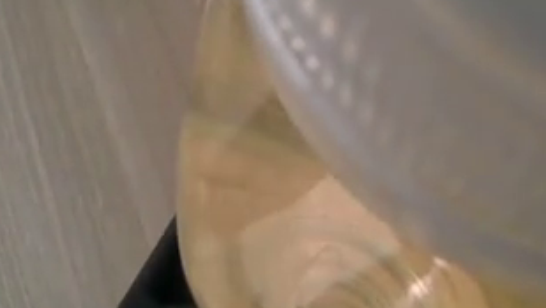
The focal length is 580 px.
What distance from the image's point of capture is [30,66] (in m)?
0.396

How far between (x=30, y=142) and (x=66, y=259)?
76 millimetres

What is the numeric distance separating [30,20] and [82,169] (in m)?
0.102

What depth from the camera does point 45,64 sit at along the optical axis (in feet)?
1.319

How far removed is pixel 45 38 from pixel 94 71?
3.7cm

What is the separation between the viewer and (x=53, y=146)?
1.293ft

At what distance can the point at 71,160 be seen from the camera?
0.399m

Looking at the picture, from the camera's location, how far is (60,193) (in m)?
0.391

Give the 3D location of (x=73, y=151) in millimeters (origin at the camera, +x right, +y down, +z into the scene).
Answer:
(-128, -2, 402)

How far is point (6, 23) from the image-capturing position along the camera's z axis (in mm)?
392

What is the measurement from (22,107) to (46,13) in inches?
2.70

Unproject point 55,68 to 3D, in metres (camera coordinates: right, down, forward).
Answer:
(-0.140, -0.057, 0.406)

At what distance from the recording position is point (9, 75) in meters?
0.387

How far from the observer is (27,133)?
0.386 metres

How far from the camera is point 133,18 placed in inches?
17.79

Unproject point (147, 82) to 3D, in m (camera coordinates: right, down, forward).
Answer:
(-0.090, -0.053, 0.448)
